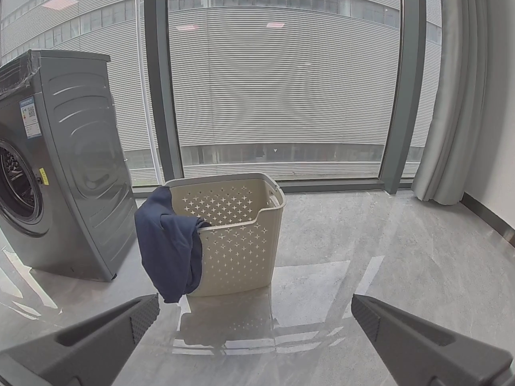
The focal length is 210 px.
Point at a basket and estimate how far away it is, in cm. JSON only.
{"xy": [242, 206], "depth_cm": 79.6}
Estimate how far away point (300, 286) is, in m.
0.71
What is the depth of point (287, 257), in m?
0.85
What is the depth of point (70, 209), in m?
0.51
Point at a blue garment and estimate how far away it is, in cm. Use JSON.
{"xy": [168, 236], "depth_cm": 47.5}
